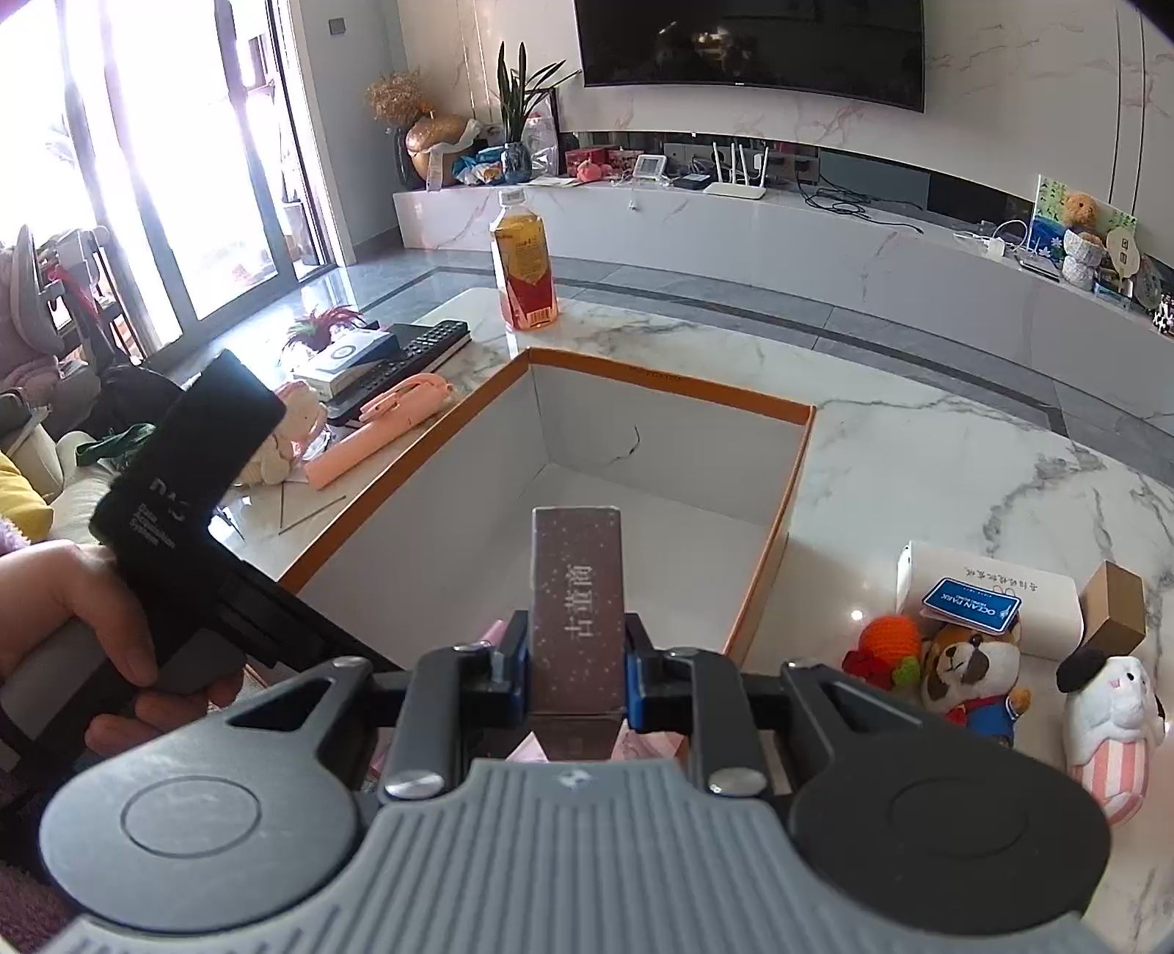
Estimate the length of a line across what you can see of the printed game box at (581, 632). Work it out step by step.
Actual span ≈ 2.0 cm
Endpoints: (529, 632), (623, 633)
Apparent span = √((623 − 529)² + (633 − 632)²) = 94 px
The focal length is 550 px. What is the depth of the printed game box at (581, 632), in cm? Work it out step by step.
Distance = focal length × actual span ÷ apparent span = 550 × 2.0 ÷ 94 = 11.7 cm
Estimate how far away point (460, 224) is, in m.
2.206
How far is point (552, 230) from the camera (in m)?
1.995
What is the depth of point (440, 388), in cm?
55.5
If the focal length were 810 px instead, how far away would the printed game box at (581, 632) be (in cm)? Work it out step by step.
Distance = focal length × actual span ÷ apparent span = 810 × 2.0 ÷ 94 = 17.2 cm
